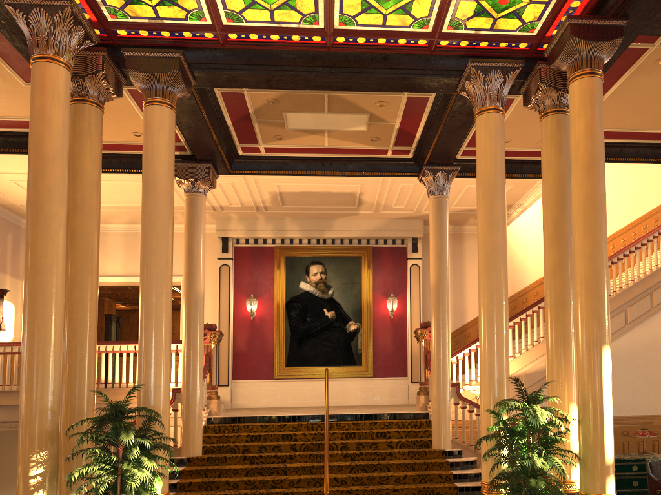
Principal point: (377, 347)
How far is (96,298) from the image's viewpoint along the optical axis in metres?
6.38

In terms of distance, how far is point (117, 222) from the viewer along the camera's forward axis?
46.8ft

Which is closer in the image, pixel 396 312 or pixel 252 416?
pixel 252 416

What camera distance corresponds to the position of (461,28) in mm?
6497

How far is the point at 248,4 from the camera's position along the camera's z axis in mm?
6013

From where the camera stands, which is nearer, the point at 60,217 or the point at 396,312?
the point at 60,217

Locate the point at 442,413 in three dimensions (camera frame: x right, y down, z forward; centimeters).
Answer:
(118, 114, 967)

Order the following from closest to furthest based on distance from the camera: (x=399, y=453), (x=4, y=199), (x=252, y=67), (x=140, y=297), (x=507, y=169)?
1. (x=140, y=297)
2. (x=252, y=67)
3. (x=399, y=453)
4. (x=507, y=169)
5. (x=4, y=199)

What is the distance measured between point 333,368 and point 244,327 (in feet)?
8.23

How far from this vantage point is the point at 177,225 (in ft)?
47.9

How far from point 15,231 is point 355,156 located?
907 cm

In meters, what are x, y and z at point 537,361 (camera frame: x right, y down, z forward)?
(3.28, 0.28, 11.30)

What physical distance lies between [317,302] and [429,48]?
8369 mm

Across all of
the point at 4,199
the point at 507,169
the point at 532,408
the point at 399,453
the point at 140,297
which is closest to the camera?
the point at 532,408

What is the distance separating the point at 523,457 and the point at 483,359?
4.34 ft

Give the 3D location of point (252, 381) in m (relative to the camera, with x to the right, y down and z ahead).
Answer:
(-3.09, 0.86, 14.28)

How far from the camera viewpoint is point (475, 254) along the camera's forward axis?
15240mm

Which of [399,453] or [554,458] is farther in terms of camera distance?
[399,453]

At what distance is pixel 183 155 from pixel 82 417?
559 cm

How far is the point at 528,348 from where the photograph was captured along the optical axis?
11287 millimetres

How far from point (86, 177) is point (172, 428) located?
5.56m

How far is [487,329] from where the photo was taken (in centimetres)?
661

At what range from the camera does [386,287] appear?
1473 centimetres
